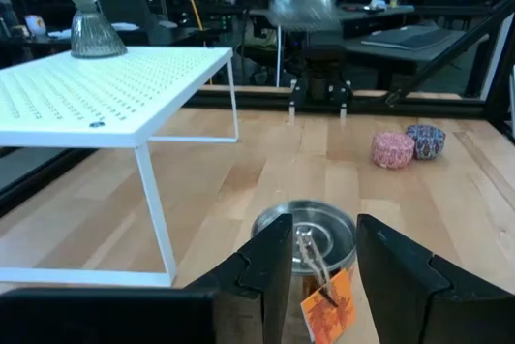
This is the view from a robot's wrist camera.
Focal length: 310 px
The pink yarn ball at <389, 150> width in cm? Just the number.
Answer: 5.9
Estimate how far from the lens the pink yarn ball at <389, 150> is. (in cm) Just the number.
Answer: 46.2
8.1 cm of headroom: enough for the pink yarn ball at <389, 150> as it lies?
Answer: Yes.
